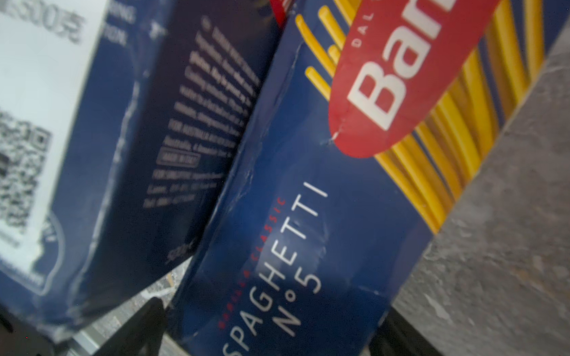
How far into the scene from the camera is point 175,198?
0.196 feet

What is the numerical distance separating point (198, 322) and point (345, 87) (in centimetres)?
9.2

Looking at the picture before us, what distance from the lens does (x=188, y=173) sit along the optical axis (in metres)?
0.06

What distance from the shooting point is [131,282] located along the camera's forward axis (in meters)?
0.06

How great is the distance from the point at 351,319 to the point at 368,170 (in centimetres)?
4.3

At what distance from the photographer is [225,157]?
0.08 meters

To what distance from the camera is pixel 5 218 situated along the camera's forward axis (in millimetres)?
43

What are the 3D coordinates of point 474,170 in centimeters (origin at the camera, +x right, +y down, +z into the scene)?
(5.1, -0.2, 6.8)

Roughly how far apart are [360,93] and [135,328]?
97 millimetres

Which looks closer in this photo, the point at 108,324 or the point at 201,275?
the point at 201,275

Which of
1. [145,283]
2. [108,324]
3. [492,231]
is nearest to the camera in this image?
[145,283]

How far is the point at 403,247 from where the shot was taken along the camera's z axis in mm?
69

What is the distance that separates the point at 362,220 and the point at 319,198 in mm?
13

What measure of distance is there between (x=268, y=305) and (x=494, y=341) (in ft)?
0.31

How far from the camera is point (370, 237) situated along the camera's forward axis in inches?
2.69

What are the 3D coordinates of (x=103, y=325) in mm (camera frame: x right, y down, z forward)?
(-113, 87, 130)

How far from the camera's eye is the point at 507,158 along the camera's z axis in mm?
97

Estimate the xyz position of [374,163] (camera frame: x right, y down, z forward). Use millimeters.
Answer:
(24, -4, 66)

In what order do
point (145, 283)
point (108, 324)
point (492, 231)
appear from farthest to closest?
point (108, 324)
point (492, 231)
point (145, 283)

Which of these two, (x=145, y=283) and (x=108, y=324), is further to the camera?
(x=108, y=324)

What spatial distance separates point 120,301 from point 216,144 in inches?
1.89

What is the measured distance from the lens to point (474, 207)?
0.324 feet

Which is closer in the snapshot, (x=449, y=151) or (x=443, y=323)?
(x=449, y=151)
